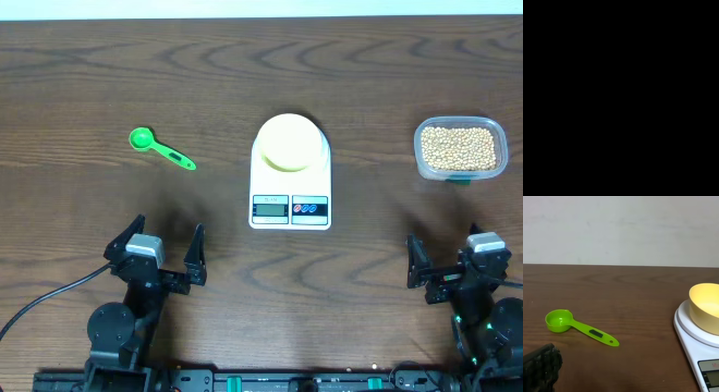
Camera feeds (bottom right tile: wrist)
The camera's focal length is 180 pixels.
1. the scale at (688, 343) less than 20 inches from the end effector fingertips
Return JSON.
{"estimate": true}
